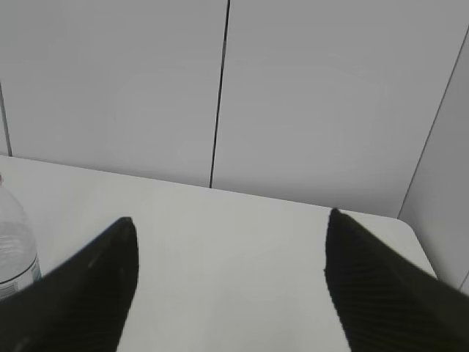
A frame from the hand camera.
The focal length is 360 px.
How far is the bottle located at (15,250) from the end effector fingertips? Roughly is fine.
11 inches
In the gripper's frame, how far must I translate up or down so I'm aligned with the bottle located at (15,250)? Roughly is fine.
down 5 inches
